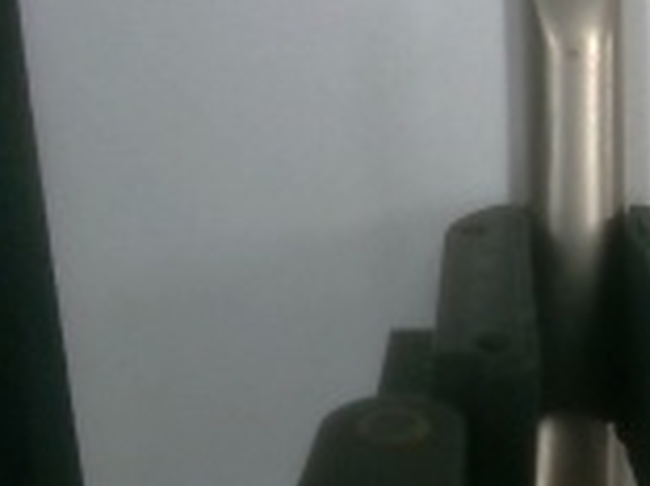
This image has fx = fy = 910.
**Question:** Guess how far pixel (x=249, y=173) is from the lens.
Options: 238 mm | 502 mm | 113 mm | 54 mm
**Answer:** 113 mm

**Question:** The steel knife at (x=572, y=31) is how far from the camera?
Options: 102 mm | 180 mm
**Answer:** 102 mm

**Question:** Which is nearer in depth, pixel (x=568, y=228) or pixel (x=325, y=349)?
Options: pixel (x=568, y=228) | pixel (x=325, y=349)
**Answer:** pixel (x=568, y=228)

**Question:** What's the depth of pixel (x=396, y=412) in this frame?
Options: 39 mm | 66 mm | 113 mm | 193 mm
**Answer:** 66 mm

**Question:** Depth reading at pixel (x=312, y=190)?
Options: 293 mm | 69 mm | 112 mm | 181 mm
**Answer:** 112 mm

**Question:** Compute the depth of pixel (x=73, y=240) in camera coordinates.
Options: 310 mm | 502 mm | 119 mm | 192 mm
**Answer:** 119 mm

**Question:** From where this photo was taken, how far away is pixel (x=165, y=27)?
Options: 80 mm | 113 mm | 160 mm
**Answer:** 113 mm

